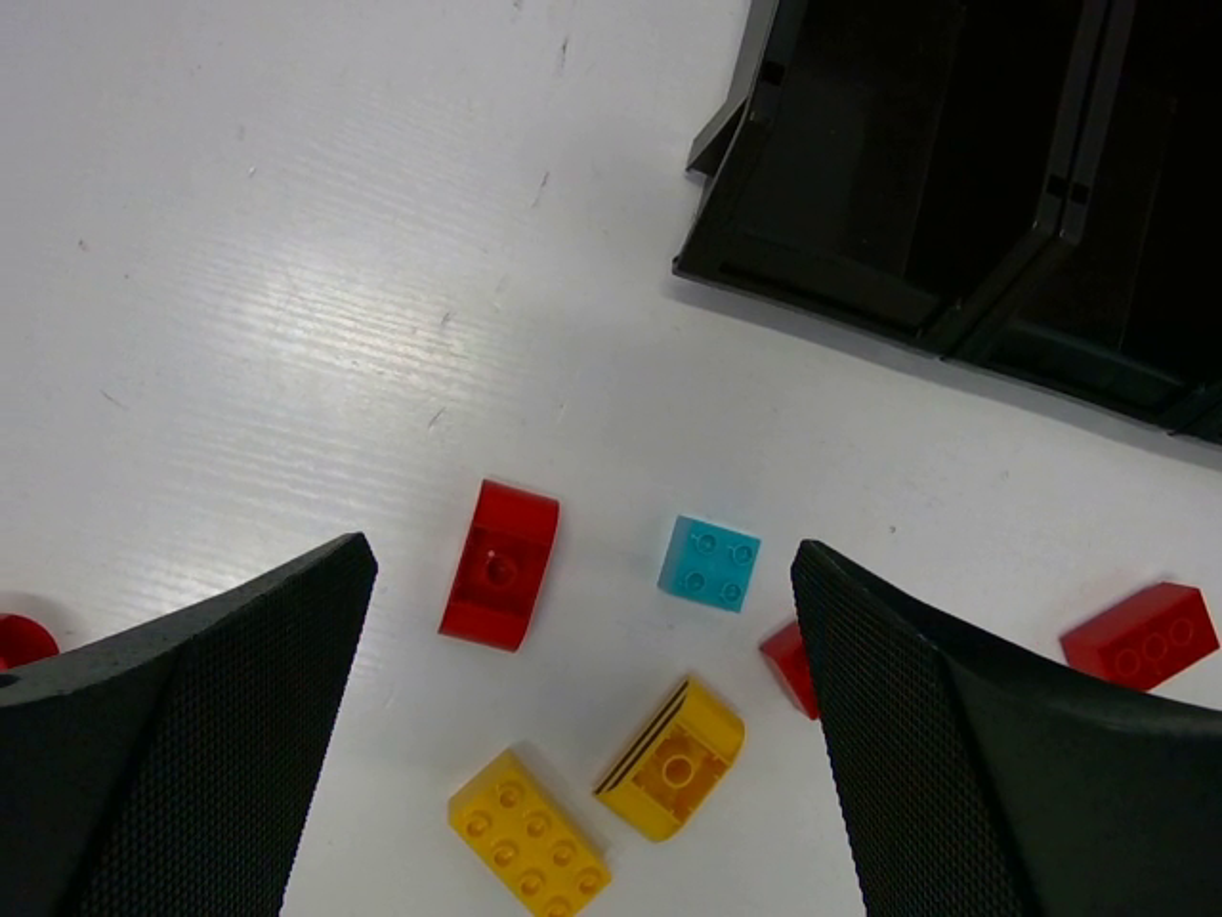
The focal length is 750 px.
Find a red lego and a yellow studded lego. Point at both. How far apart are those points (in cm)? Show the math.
Red lego: at (516, 524), depth ≈ 28.0 cm
Yellow studded lego: at (503, 812), depth ≈ 28.3 cm
Difference in the image plane ≈ 11.1 cm
Depth difference = 28.3 − 28.0 = 0.3 cm
Straight-line distance = √(difference in the image plane² + depth difference²) = √(11.1² + 0.3²) = 11.1 cm
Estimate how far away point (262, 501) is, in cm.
28.3
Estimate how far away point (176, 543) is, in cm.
27.7
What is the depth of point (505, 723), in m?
0.301
